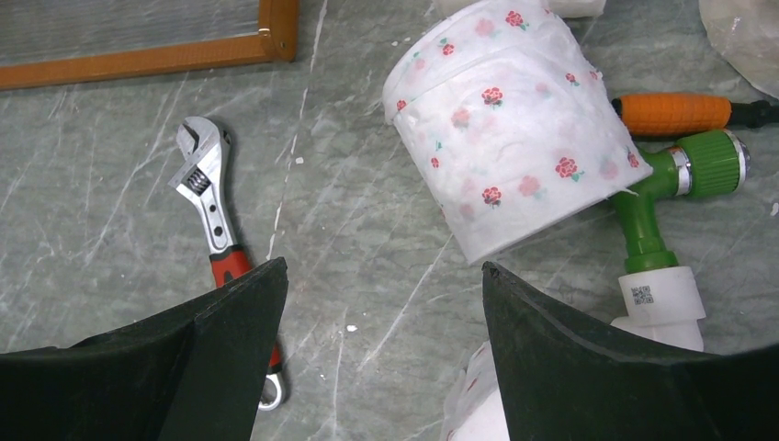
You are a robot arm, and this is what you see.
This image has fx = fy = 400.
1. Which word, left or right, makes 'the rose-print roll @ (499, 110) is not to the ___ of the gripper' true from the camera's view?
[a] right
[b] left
b
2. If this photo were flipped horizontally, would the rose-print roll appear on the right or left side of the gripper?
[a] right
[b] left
b
